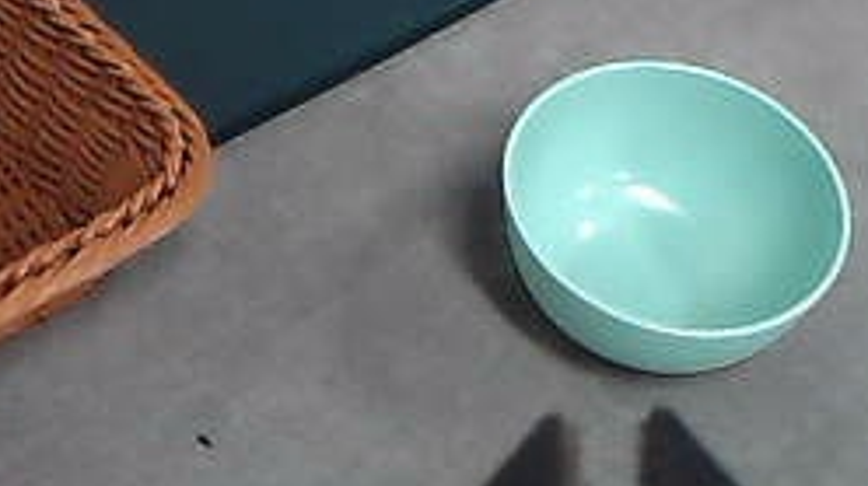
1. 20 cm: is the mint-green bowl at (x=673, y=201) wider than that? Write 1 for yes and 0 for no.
0
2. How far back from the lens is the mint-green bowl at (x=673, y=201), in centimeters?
I'd estimate 59.2 cm.
